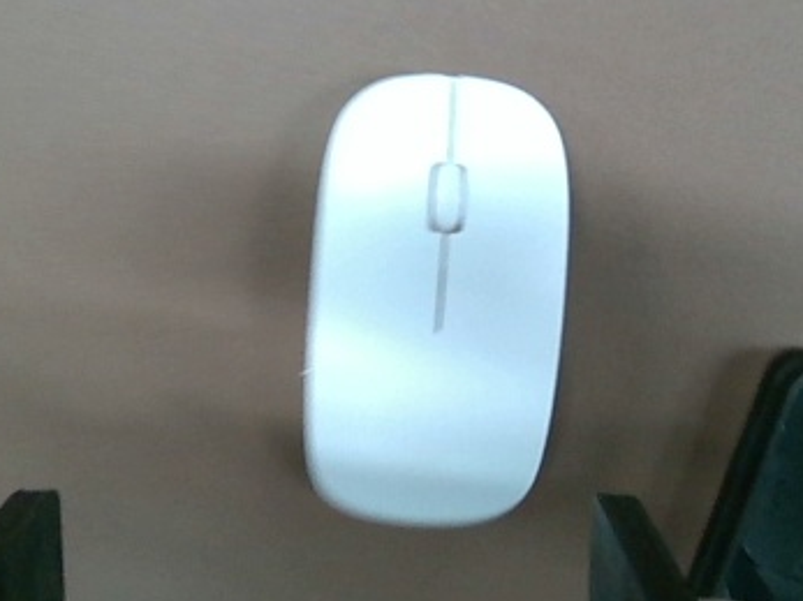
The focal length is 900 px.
Before grasping the mouse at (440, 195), what lateral and vertical alignment move is needed (centimetres)? Answer in a sentence.
Move the gripper 2.3 centimeters to the right and 5.4 centimeters up.
In gripper-forward terms, how far away is the mouse from the tips (centimetres)? Tell me briefly.
Estimated 4.9 centimeters.
